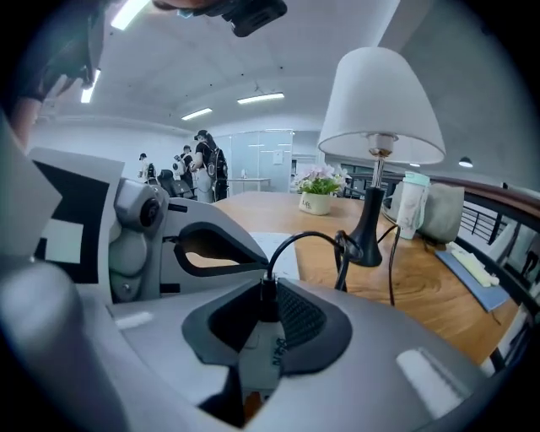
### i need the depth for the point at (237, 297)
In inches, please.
2.9

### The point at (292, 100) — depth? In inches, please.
120.6

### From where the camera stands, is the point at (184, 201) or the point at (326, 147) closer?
point at (184, 201)

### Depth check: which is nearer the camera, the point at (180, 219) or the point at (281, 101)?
point at (180, 219)

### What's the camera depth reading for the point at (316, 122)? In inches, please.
130.0

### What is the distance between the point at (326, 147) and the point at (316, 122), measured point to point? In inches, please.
169.9

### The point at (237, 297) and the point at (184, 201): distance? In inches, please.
3.5

